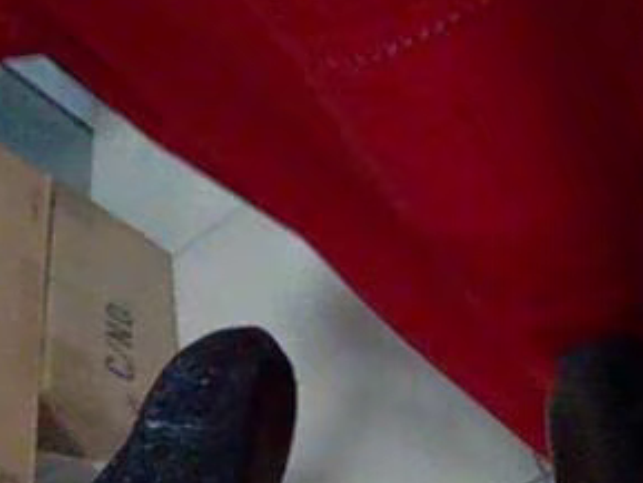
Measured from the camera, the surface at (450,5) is 8 cm away.
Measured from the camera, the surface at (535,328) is 10 cm away.
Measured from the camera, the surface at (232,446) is 7 cm away.
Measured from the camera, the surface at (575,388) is 9 cm away.
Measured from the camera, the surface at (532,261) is 10 cm away.
